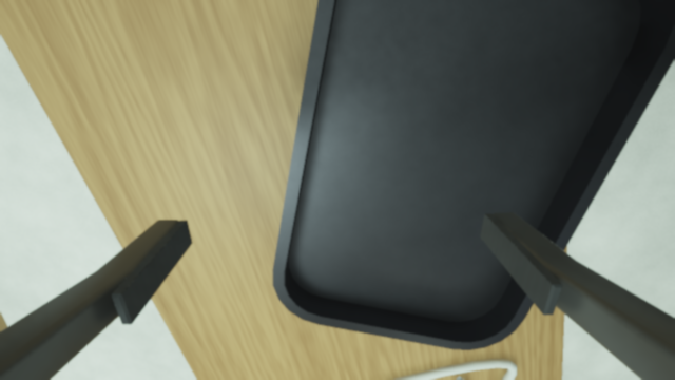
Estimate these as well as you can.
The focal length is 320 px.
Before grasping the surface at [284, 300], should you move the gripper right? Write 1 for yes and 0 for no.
0

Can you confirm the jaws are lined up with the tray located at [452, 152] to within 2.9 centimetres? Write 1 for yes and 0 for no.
0

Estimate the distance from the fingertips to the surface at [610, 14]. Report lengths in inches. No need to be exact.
7 inches

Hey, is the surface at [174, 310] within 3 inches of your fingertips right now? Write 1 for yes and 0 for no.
0

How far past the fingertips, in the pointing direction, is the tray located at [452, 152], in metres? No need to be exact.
0.09 metres

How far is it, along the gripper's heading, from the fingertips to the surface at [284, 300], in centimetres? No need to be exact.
7 centimetres

